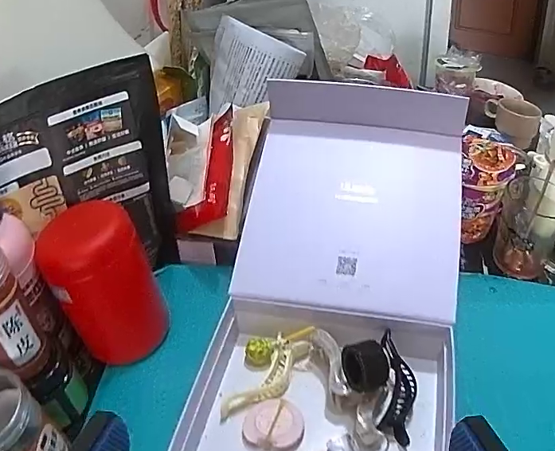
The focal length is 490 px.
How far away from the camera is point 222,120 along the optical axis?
0.58 meters

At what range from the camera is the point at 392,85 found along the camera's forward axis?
859mm

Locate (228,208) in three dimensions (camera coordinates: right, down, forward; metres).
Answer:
(-0.055, -0.019, 0.541)

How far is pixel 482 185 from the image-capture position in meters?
0.55

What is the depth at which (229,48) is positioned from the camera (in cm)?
64.9

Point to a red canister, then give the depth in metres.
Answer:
[103, 292], 0.426 metres

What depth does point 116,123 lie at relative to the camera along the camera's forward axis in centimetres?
47.5

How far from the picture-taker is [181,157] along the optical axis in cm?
56.3

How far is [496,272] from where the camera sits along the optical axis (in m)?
0.57

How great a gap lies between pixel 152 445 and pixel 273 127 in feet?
1.20

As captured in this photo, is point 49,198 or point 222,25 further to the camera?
point 222,25

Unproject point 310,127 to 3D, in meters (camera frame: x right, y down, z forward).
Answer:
(0.037, -0.112, 0.552)

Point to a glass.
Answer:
(529,233)

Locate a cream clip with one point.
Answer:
(267,384)

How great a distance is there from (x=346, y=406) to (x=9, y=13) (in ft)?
1.93

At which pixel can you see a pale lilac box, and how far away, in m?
(191, 448), 0.387 m

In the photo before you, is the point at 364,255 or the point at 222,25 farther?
the point at 222,25

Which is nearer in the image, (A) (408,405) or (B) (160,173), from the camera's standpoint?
(A) (408,405)

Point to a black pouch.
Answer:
(80,145)

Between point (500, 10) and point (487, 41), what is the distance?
0.30 m

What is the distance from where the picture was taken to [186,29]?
2.280 ft

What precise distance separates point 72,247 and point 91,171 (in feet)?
0.34
